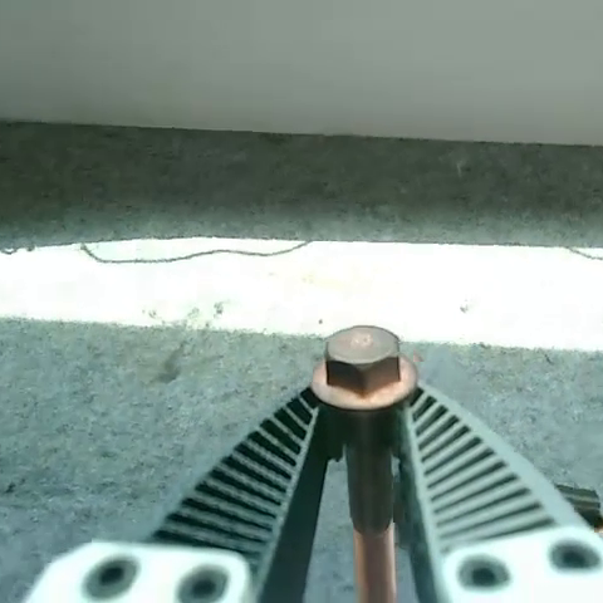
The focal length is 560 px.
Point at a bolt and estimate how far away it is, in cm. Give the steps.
Location: (363, 363)
Endpoints: (325, 360), (398, 360)
Size in the image = 398 - 325 = 73 px
Physical size ≈ 1.4 cm
Depth = focal length × physical size / size in the image = 560 × 1.4 / 73 = 10.7 cm
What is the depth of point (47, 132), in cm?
45.9
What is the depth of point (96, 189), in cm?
42.4
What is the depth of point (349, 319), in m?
0.366
